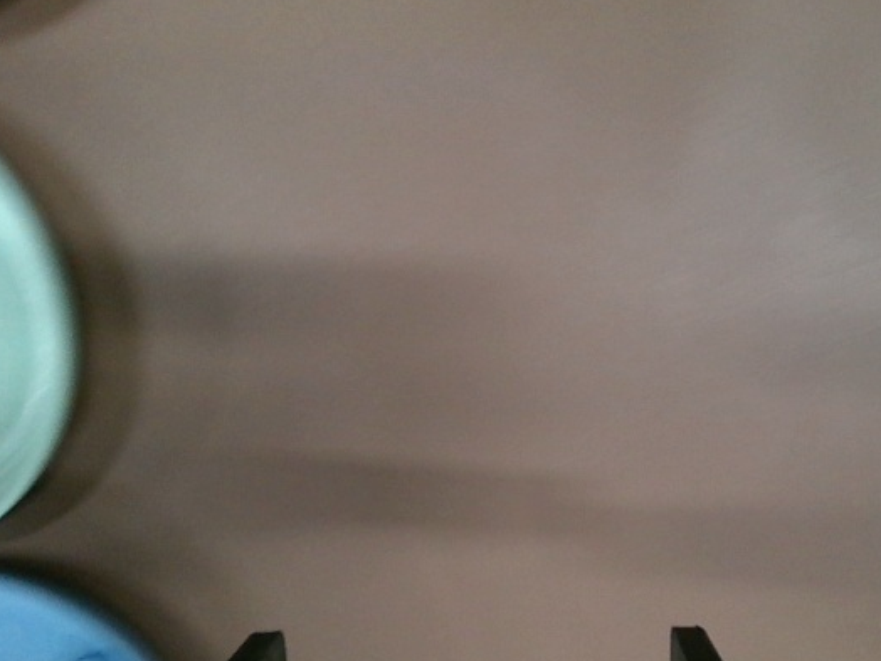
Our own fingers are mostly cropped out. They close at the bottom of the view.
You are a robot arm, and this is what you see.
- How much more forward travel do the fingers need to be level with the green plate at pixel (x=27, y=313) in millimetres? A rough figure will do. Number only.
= 110
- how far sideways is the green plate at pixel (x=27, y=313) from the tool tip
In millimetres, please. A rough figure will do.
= left 189
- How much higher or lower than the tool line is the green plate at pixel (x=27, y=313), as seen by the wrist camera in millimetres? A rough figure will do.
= up 83
